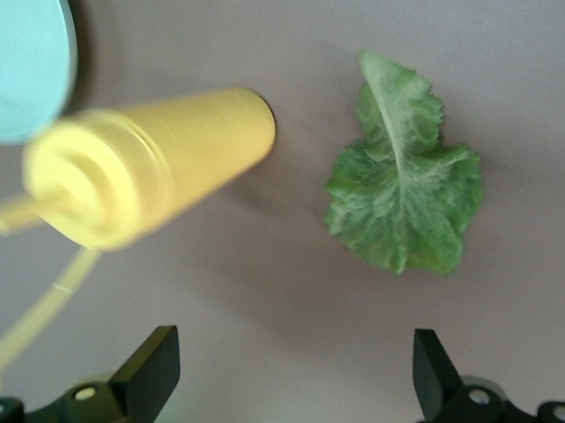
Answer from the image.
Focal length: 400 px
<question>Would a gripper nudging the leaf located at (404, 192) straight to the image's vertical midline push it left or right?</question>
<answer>Left.</answer>
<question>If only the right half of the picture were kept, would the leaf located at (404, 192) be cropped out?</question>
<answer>No.</answer>
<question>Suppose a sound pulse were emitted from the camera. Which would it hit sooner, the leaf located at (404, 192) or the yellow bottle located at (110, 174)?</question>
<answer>The yellow bottle.</answer>
